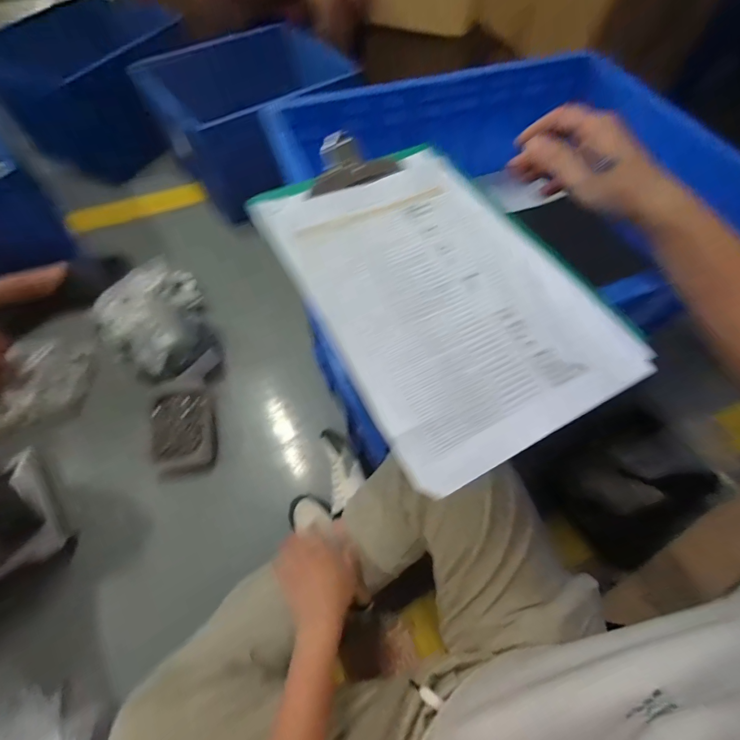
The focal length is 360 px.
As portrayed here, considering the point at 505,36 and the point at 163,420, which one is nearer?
the point at 163,420

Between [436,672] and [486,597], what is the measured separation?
11.3 centimetres

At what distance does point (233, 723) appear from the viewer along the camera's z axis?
418mm

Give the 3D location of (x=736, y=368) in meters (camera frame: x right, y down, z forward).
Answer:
(0.345, -0.001, 0.338)

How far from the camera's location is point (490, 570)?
0.411m

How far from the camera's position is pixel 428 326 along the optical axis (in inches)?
12.07

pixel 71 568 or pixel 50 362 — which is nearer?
pixel 71 568

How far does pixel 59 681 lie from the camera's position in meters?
0.606

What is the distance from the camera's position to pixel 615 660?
11.35 inches

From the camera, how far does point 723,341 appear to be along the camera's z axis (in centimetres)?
33.3

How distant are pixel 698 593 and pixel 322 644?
588 millimetres

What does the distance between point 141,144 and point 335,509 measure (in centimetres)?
122.5

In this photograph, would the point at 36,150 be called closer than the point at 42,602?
No

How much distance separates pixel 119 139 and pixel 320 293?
1223 millimetres

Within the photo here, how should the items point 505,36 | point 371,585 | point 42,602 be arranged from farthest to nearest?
1. point 505,36
2. point 42,602
3. point 371,585

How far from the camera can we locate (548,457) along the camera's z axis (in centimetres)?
84.1

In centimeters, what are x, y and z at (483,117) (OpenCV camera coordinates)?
(20.0, -44.5, 63.3)

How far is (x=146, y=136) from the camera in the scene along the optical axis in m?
1.098

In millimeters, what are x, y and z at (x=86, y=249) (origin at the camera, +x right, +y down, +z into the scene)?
(-772, -328, 980)

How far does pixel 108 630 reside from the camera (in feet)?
2.241

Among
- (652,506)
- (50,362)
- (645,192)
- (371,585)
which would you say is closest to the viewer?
(645,192)

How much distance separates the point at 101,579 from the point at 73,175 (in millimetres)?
1181

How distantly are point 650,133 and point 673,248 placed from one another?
0.408 metres
